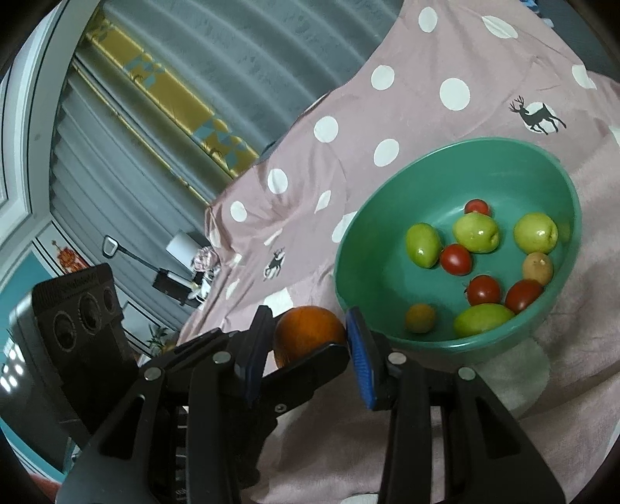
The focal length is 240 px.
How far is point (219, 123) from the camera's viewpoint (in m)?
0.971

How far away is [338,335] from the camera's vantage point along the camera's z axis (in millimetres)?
108

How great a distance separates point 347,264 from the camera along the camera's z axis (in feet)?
0.695

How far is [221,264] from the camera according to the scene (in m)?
0.849

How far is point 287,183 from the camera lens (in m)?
0.638

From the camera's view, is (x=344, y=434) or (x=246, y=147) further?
(x=246, y=147)

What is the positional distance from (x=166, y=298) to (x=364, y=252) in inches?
88.32

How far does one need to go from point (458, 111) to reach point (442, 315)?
1.266 feet

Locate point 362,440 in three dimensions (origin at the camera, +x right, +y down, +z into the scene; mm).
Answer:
(38, 142, 136)

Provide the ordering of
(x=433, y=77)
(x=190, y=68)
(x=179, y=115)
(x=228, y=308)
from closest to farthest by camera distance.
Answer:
(x=433, y=77) → (x=228, y=308) → (x=190, y=68) → (x=179, y=115)

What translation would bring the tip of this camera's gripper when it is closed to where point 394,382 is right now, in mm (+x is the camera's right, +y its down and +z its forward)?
(27, 7, -60)

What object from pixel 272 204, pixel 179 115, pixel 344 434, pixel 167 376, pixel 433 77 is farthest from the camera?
pixel 179 115

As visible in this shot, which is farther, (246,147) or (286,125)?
(246,147)

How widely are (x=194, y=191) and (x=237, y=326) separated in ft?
3.391

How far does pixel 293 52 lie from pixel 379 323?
1035mm

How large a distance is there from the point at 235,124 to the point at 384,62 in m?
0.777

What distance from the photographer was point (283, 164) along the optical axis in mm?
622

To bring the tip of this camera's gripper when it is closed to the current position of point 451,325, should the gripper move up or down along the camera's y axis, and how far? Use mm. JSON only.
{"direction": "down", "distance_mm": 22}

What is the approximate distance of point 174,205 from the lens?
1262 mm

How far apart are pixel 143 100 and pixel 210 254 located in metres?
0.963

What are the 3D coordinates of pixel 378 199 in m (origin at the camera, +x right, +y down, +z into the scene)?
(0.070, -0.056, 0.240)

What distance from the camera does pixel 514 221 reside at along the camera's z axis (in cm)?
16.3

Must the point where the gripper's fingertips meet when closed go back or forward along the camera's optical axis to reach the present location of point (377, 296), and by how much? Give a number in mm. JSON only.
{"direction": "forward", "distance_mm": 87}

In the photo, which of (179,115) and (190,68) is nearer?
(190,68)

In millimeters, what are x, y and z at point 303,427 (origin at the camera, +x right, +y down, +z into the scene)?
(-7, 149, 164)

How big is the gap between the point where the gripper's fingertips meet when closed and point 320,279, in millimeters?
175

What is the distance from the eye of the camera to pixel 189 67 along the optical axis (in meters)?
0.753
